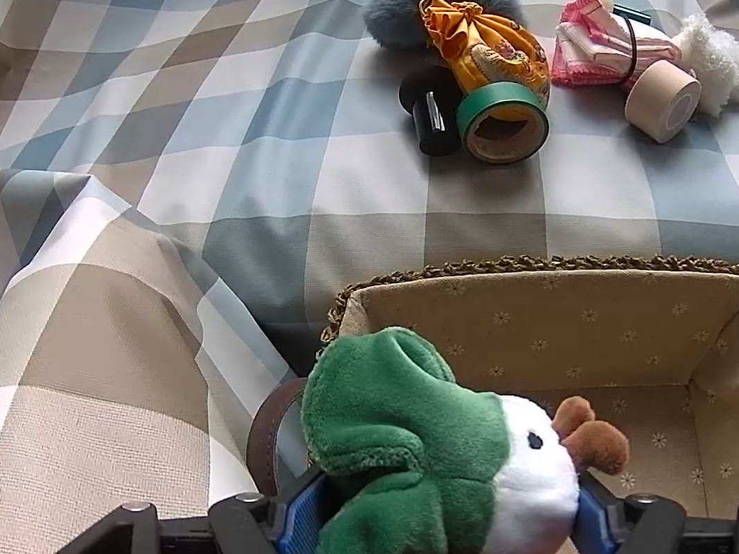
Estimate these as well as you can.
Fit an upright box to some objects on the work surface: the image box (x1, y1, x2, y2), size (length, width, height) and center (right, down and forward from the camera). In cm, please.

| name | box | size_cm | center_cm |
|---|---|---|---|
| green tape roll | [457, 81, 550, 164] | [4.8, 1.7, 4.7] | [6.9, -8.2, 26.8] |

